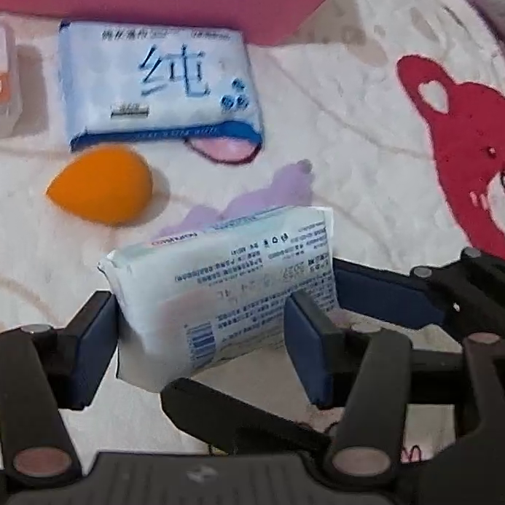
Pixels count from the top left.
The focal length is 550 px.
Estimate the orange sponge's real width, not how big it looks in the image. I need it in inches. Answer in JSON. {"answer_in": 1.8}
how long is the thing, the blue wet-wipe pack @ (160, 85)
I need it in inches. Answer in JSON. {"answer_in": 4.5}
